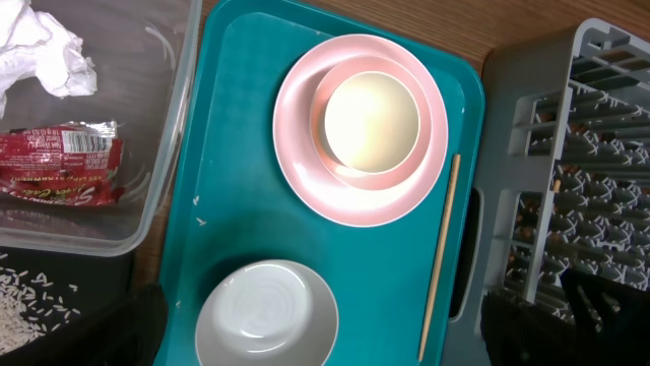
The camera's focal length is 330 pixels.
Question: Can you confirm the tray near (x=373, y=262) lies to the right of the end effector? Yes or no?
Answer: yes

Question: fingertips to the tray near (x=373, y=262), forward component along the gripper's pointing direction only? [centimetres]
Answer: 21.2 centimetres

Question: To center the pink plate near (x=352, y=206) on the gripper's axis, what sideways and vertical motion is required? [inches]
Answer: right by 1.1 inches, then down by 3.7 inches

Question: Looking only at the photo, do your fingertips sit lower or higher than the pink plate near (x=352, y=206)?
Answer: lower

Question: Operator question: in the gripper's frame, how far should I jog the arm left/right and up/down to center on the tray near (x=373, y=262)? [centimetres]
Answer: right by 5.1 centimetres, then down by 16.1 centimetres

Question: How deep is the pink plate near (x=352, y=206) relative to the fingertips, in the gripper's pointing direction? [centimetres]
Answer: 21.9 centimetres

